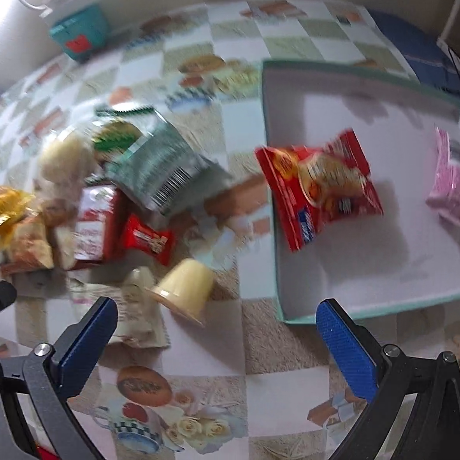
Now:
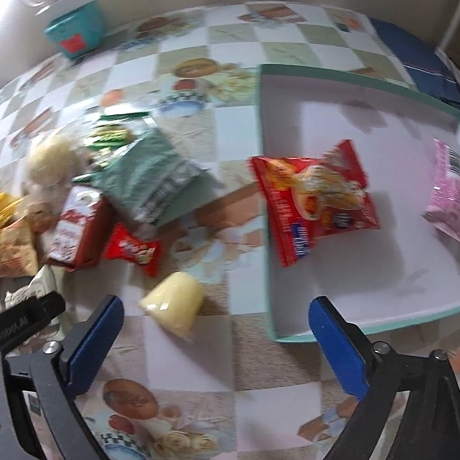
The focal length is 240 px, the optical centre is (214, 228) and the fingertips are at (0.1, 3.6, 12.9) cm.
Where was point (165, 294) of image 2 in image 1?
[177, 281]
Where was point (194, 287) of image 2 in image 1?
[204, 273]
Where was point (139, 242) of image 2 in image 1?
[151, 232]
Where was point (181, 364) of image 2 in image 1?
[193, 350]
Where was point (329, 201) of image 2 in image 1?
[332, 188]
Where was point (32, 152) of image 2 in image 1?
[44, 150]
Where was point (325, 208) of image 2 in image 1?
[329, 195]
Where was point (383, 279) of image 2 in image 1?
[386, 264]
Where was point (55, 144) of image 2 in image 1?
[67, 142]
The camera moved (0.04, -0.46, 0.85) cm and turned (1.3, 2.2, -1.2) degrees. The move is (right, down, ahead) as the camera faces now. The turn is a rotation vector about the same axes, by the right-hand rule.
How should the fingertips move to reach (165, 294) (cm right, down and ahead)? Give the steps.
Same point in image 1: (177, 281)
Lens distortion: small
Without the rotation = (177, 281) rotated by (-1.3, -2.2, 1.2) degrees = (166, 286)
Shift in y = 286 − 294 = -8 px, too small to triangulate
Estimated depth ≈ 14.5 cm
Right of the camera ≈ -3.1 cm
Down from the camera ≈ 4.2 cm
From the fingertips = (right, down, depth) − fingertips = (-3.1, 4.2, 14.5) − (0.1, 3.6, 12.9) = (-3.2, 0.6, 1.6) cm
Is that point where the fingertips would close? maybe
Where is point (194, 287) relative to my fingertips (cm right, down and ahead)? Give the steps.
Same point in image 1: (204, 273)
Lens distortion: small
Without the rotation = (204, 273) rotated by (-1.3, -2.2, 1.2) degrees = (194, 278)
Shift in y = 278 − 287 = -9 px, too small to triangulate
Estimated depth ≈ 15.5 cm
Right of the camera = (x − centre x) × depth ÷ focal length = (194 − 214) × 15.5 ÷ 240 = -1.3 cm
Down from the camera = (y − centre y) × depth ÷ focal length = (287 − 228) × 15.5 ÷ 240 = 3.8 cm
From the fingertips = (right, down, depth) − fingertips = (-1.3, 3.8, 15.5) − (0.1, 3.6, 12.9) = (-1.4, 0.2, 2.6) cm
Is that point where the fingertips would close? no
